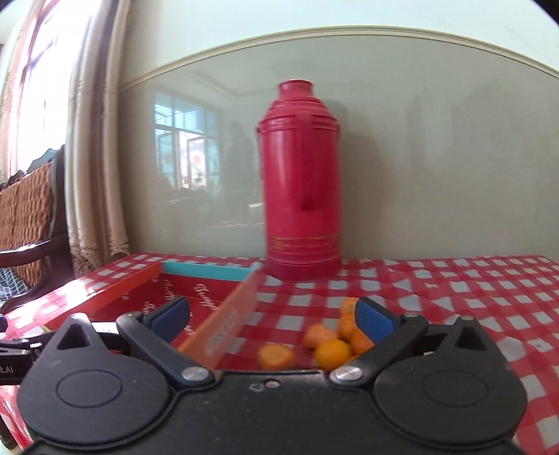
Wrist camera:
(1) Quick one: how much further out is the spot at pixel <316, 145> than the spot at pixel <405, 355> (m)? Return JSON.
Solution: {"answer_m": 0.32}
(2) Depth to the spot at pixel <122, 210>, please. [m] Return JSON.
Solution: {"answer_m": 0.70}
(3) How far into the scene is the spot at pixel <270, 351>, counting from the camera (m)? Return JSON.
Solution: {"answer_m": 0.23}
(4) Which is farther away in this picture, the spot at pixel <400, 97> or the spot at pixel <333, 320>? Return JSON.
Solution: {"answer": "spot at pixel <400, 97>"}
